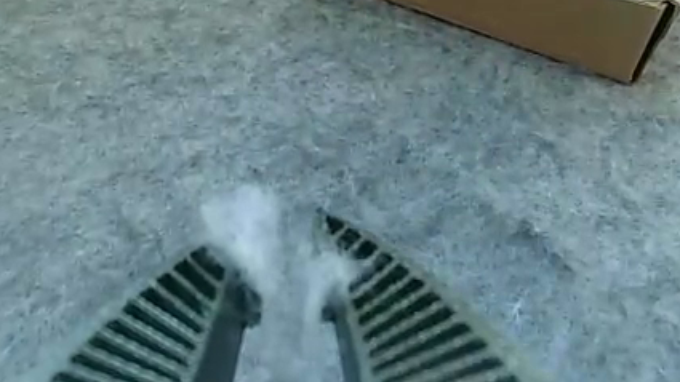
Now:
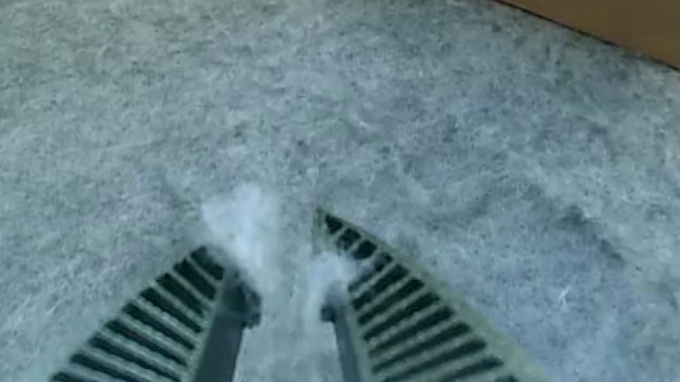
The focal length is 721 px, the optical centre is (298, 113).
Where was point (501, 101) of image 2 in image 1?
[452, 121]
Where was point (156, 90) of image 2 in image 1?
[111, 123]
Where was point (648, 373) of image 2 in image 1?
[600, 381]
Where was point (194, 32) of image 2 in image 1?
[148, 65]
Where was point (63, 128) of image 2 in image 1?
[17, 165]
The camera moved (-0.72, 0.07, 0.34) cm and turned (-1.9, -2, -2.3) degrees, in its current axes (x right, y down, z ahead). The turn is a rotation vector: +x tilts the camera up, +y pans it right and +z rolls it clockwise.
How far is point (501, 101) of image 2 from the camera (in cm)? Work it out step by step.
Same point in image 1: (452, 121)
Lens distortion: small
Corrected for the turn = (452, 121) rotated by (1.9, 2, 2.3) degrees = (479, 104)
Parallax in x = 479 - 501 = -22 px
Pixels from centre = 479 - 298 = 181 px
Depth = (focal length * move right - pixels from centre * move ahead) / parallax = (721 * (-0.72) - 181 * 0.34) / (-22) = (-519.12 - 61.54) / (-22) = -580.66 / (-22) = 26.4 cm
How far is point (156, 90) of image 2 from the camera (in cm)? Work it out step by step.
Same point in image 1: (111, 123)
Lens distortion: small
Corrected for the turn = (111, 123) rotated by (1.9, 2, 2.3) degrees = (138, 92)
Parallax in x = 138 - 156 = -18 px
Pixels from centre = 138 - 298 = -160 px
Depth = (focal length * move right - pixels from centre * move ahead) / parallax = (721 * (-0.72) - (-160) * 0.34) / (-18) = (-519.12 - (-54.4)) / (-18) = -464.72 / (-18) = 25.8 cm
